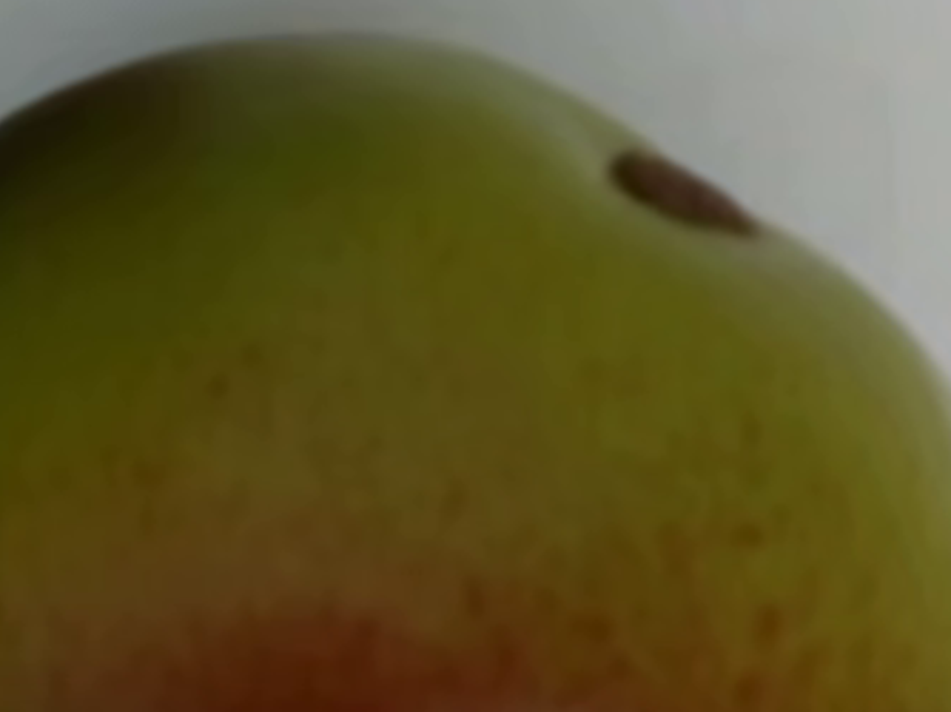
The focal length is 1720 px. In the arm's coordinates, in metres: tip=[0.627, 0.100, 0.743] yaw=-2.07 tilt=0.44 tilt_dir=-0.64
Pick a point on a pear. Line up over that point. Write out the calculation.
Pear: at (365, 477)
Spot straight below the gripper: (360, 608)
Offset right in the image ≈ -0.004 m
Offset up in the image ≈ 0.016 m
Image right, in the arm's axes = (cos(yaw), sin(yaw)) = (cos(-2.07), sin(-2.07)) = (-0.479, -0.878)
Image up, in the arm's axes = (-sin(yaw), cos(yaw)) = (0.878, -0.479)
Move = offset right × image right + offset up × image up = -0.004 × (-0.479, -0.878) + 0.016 × (0.878, -0.479) = (0.016, -0.004) m
Goal = tip + move = (0.627, 0.100) + (0.016, -0.004) = (0.643, 0.096) m
Length of the move = √(0.016² + (-0.004)²) = 0.016 m
Lined up before moving (within 0.02 m)? 0.016 < 0.02, so yes
